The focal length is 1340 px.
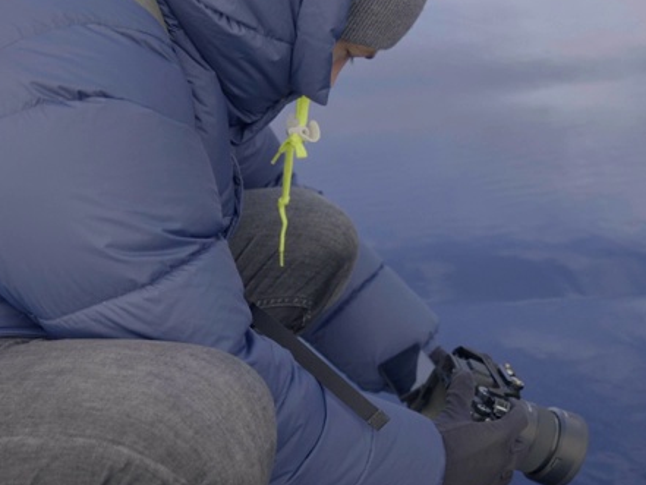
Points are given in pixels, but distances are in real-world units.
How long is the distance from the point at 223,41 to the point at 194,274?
355 mm

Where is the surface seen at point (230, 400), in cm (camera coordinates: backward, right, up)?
(-172, -12, -20)

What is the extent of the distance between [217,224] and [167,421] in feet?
0.93

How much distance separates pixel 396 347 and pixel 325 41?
0.78 m

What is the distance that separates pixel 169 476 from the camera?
167cm

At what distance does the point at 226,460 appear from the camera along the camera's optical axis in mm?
1695

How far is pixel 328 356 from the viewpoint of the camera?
2.58 m

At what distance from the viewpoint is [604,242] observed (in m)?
3.30

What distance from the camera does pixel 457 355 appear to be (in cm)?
247

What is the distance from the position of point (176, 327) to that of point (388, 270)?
0.87 meters

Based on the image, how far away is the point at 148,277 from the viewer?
1729mm

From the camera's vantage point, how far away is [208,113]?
1.93m

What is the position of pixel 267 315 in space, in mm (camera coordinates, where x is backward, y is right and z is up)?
(-2114, -87, -116)

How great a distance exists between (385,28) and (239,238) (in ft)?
2.03

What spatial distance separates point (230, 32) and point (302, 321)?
801 millimetres

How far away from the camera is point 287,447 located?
1.88 metres

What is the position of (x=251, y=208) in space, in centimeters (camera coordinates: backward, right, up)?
(-251, -13, 6)

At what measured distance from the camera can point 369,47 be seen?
80.7 inches
